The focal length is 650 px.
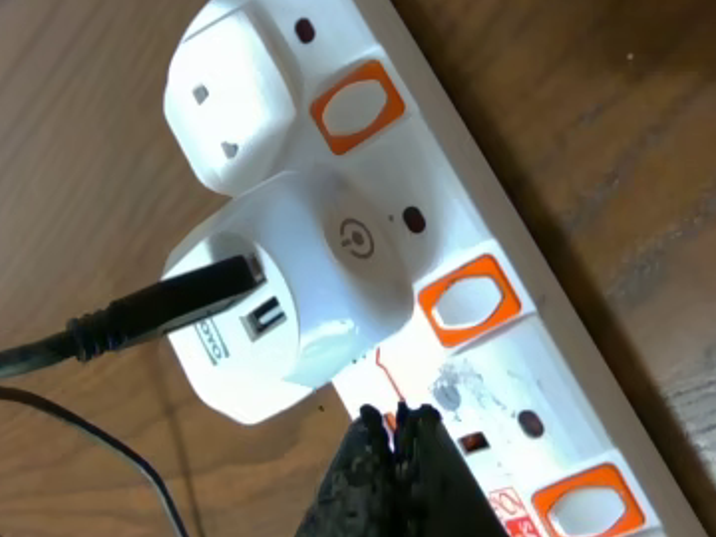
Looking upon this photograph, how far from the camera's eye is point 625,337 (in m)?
0.15

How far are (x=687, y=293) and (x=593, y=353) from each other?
0.03 meters

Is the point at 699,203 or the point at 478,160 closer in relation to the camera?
the point at 699,203

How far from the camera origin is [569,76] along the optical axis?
0.479ft

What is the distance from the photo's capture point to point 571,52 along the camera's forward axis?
0.14 metres

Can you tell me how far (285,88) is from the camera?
160 millimetres

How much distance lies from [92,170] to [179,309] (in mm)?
180

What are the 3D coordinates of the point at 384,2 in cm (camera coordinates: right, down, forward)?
(0.7, -6.8, 16.2)

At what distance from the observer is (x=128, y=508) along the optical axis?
344 millimetres

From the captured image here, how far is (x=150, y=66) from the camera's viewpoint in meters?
0.24

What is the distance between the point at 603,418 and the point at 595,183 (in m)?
0.05

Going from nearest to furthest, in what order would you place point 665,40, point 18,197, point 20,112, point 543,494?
1. point 665,40
2. point 543,494
3. point 20,112
4. point 18,197

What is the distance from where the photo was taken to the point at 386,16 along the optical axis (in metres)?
0.16

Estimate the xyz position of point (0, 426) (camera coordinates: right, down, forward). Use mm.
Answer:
(-231, 102, 428)

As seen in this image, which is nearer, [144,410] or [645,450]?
[645,450]

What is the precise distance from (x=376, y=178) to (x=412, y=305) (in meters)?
0.03

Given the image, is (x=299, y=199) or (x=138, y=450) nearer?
(x=299, y=199)

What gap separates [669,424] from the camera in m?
0.15

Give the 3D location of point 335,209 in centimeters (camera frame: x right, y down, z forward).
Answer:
(-0.5, -1.3, 13.8)

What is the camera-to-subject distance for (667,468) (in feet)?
0.51

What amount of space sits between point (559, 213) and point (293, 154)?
0.226 feet

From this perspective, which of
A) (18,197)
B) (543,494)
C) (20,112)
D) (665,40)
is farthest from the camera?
(18,197)
